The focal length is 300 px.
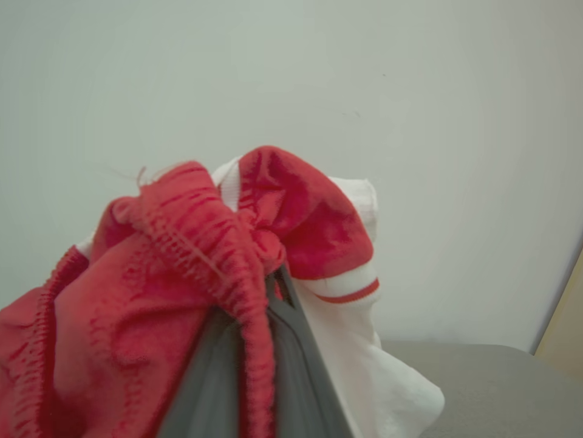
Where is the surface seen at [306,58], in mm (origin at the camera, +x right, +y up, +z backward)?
(27, 333, -648)

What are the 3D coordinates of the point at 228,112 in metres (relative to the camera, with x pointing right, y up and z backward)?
(-0.134, 0.220, -0.624)

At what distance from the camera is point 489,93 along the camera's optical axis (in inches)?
29.33

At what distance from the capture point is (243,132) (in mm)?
641

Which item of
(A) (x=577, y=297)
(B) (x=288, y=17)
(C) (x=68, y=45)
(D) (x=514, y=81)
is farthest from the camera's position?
(A) (x=577, y=297)

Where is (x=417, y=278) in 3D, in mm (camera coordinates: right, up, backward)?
(335, -162, -822)

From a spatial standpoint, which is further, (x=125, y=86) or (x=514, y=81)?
(x=514, y=81)

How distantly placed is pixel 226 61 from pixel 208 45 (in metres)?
0.04

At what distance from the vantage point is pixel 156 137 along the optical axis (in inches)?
23.22

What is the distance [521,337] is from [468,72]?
0.81m

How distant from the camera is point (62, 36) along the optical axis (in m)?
0.51

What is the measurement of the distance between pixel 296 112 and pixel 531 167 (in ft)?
2.09

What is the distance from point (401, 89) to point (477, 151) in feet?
0.83

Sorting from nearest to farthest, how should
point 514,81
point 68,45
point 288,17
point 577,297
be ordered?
point 68,45 < point 288,17 < point 514,81 < point 577,297

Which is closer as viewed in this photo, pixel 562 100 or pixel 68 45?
pixel 68 45

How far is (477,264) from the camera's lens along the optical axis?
2.786 feet

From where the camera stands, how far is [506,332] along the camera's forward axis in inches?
36.67

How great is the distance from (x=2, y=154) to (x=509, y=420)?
99.7cm

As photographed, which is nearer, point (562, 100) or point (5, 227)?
point (5, 227)

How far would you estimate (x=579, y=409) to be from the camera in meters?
0.53

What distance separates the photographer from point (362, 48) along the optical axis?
2.212 ft

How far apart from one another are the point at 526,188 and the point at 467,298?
0.33m

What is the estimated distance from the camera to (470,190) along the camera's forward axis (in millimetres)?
803
